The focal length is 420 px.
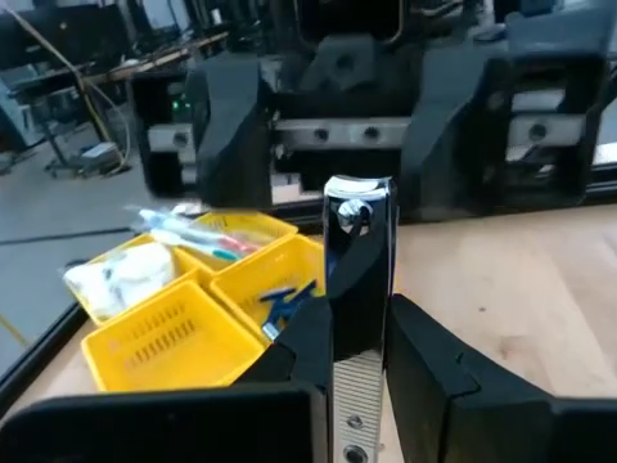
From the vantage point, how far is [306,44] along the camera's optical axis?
17.4cm

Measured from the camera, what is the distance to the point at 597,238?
42.8 cm

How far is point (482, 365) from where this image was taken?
6.6cm

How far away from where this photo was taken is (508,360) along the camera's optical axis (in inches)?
12.82

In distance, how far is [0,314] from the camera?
2259 mm

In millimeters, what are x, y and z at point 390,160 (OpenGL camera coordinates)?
(34, 30, -172)

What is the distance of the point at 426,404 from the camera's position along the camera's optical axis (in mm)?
68

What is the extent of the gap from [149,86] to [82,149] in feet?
15.423

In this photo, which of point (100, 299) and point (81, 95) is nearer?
point (100, 299)

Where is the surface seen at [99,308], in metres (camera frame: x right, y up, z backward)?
(-0.209, -0.077, -0.422)

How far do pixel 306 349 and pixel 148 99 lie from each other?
0.150 m

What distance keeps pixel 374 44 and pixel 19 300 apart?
277.2 centimetres

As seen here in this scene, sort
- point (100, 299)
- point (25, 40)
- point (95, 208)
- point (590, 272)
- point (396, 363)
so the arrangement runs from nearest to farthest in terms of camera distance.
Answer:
point (396, 363), point (590, 272), point (100, 299), point (95, 208), point (25, 40)

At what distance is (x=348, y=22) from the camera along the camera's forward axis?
6.82 inches

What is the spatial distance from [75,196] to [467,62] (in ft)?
13.654

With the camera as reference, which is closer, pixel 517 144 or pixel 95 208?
pixel 517 144

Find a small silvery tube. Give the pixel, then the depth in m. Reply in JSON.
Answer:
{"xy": [357, 275], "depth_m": 0.093}

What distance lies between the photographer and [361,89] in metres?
0.166
